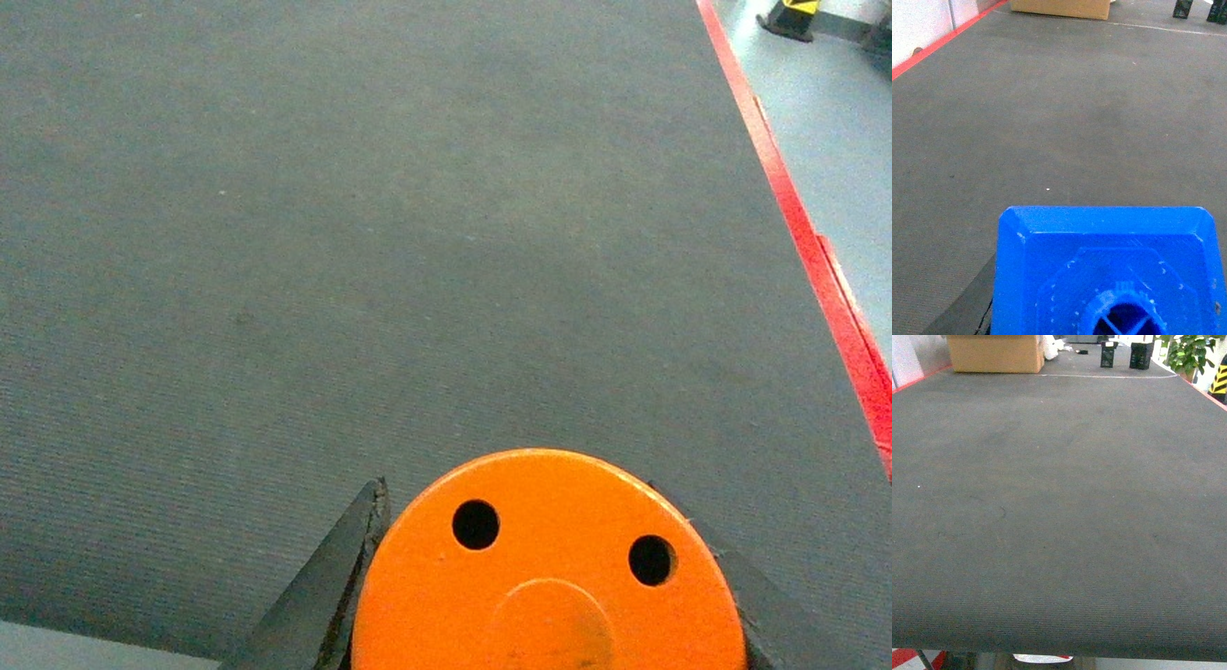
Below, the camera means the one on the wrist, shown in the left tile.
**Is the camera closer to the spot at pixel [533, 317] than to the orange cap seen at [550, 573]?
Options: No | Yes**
No

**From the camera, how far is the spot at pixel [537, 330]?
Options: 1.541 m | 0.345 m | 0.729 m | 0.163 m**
0.345 m

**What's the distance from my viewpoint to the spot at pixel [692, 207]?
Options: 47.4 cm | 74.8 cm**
47.4 cm

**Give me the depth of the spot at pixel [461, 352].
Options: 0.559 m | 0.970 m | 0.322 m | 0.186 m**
0.322 m

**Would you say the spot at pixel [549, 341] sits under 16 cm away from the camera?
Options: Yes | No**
No

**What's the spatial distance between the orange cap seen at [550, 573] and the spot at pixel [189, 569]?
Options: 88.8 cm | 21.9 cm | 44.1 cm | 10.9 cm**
21.9 cm

